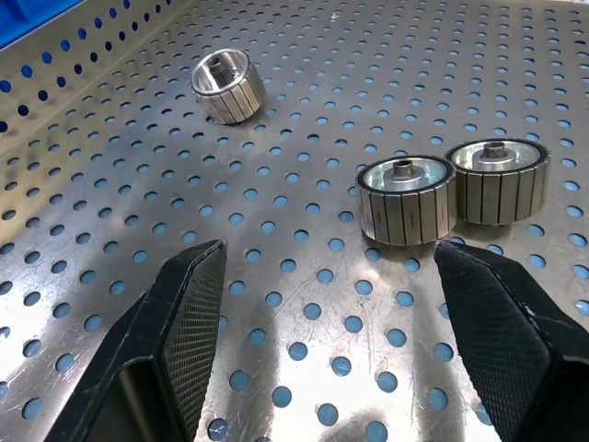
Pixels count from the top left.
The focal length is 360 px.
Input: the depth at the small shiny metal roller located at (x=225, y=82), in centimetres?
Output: 21
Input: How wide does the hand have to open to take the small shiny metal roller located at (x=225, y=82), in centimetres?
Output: 4
